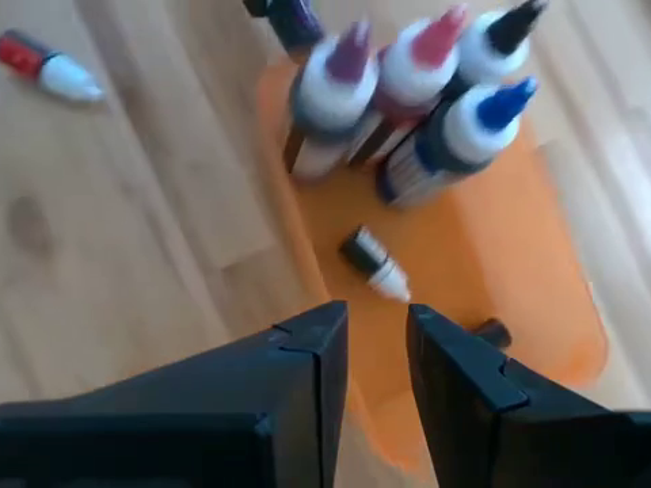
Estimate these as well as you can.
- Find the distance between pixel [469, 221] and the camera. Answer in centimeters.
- 27 cm from the camera.
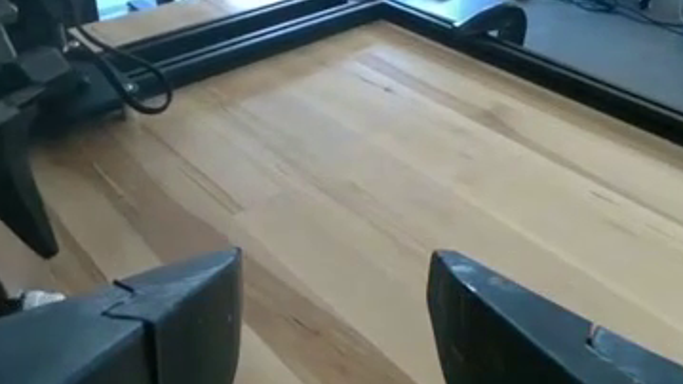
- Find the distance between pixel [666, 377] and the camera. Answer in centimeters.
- 7 cm from the camera.
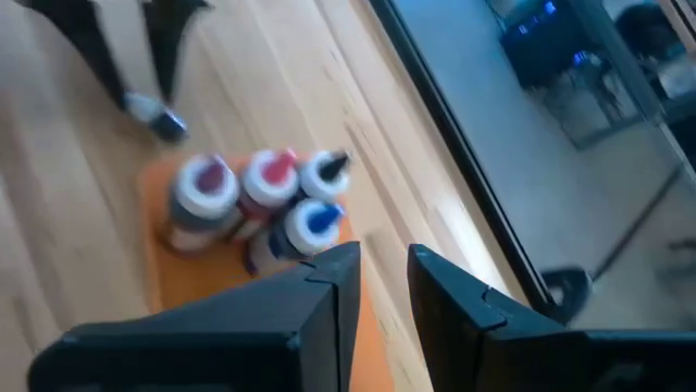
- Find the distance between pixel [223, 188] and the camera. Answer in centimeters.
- 18 cm from the camera.
